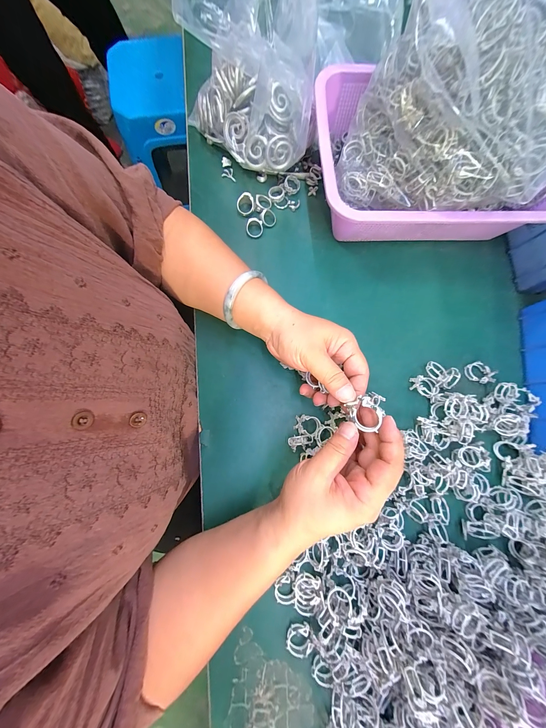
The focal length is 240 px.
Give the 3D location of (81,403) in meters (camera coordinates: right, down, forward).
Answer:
(-0.132, 0.027, 0.164)

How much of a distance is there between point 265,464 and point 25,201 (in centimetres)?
29.3

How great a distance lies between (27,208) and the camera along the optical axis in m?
0.143

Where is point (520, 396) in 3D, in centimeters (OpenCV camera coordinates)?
(31.1, 4.1, 29.9)

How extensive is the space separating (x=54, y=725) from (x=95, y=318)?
24.5 centimetres

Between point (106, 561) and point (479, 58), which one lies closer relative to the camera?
point (106, 561)

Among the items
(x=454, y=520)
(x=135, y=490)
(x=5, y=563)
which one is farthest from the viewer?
(x=454, y=520)

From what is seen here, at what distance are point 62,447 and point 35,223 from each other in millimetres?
141

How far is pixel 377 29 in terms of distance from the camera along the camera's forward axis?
34.9cm

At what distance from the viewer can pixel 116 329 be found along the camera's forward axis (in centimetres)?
18.1

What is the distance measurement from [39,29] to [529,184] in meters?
1.151

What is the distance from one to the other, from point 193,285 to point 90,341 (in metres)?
0.131

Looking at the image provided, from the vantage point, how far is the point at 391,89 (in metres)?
0.235

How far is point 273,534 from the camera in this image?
0.640 ft

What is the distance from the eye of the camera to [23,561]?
0.433ft

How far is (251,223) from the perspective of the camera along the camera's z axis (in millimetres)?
335

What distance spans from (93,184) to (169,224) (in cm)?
7.4

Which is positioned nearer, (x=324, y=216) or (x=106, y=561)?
(x=106, y=561)

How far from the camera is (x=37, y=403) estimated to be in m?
0.146

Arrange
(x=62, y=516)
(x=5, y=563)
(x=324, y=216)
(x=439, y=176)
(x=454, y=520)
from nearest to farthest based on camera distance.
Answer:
(x=5, y=563), (x=62, y=516), (x=439, y=176), (x=454, y=520), (x=324, y=216)

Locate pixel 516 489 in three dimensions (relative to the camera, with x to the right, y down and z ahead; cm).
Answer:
(29.4, 15.2, 28.9)

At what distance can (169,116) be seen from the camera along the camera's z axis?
0.683 metres

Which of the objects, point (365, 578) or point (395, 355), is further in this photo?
point (395, 355)
